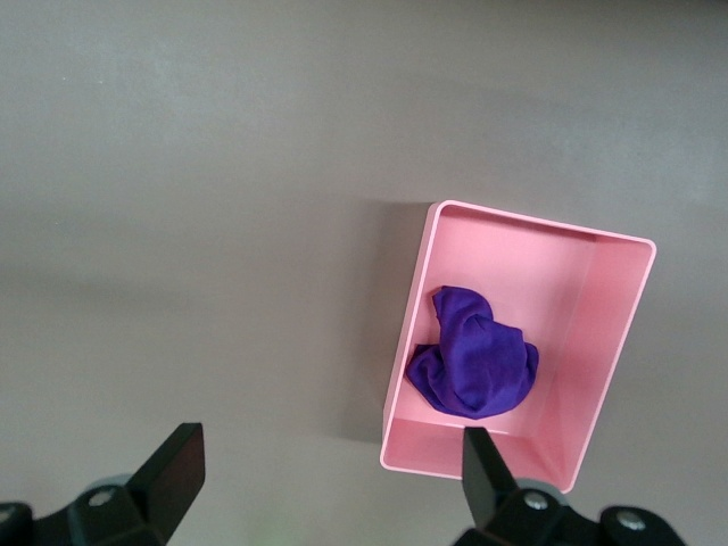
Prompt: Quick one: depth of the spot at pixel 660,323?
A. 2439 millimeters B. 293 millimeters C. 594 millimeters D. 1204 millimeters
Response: C. 594 millimeters

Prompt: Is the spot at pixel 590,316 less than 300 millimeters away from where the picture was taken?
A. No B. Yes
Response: A. No

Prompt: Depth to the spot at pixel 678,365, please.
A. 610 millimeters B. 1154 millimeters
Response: A. 610 millimeters

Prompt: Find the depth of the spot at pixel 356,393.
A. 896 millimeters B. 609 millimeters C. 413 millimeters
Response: B. 609 millimeters

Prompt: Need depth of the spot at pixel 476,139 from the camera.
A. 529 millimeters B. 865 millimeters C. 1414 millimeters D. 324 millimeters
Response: A. 529 millimeters

